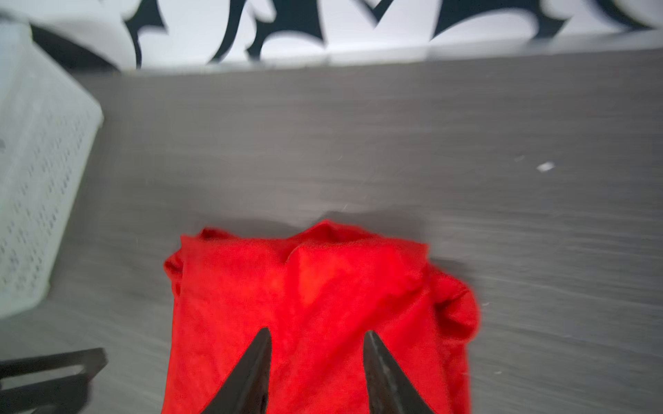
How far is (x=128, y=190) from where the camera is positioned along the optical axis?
319mm

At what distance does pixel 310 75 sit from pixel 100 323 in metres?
0.387

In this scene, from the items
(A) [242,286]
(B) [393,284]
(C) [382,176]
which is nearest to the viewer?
(B) [393,284]

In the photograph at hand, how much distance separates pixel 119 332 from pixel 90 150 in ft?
0.848

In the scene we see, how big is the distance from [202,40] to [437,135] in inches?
12.88

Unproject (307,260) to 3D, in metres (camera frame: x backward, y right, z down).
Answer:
(-0.196, -0.010, 0.042)

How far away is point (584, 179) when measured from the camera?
192 mm

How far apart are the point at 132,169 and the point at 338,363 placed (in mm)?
353

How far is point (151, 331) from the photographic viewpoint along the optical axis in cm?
26.5

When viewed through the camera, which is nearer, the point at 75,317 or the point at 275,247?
the point at 275,247

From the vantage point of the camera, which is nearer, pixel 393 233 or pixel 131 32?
pixel 393 233

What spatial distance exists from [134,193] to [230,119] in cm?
16.2

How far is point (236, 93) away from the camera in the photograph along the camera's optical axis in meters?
0.309

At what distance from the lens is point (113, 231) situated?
1.018 feet

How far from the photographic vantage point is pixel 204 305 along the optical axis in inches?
8.75

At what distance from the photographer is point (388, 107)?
0.823 feet

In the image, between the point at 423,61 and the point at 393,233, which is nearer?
the point at 393,233

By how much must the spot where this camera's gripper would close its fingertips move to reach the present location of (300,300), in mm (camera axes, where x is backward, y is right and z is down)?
(-102, -15, 23)

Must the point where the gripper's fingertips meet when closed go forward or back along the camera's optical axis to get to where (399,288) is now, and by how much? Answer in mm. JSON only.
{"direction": "forward", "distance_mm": 90}

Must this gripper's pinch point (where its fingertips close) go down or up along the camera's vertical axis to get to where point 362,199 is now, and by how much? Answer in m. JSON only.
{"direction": "up", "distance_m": 0.059}

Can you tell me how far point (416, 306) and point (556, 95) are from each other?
0.731ft

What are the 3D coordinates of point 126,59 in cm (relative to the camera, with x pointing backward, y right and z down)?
(-37.5, -31.1, -22.6)

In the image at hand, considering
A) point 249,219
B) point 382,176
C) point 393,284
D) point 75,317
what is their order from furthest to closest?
point 75,317 > point 249,219 > point 382,176 > point 393,284

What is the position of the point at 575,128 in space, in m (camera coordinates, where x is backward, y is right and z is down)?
(-0.202, 0.223, -0.065)

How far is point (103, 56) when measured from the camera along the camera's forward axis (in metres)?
0.375

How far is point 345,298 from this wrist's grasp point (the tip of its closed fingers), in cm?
9.8

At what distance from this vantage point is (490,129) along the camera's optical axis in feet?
0.720
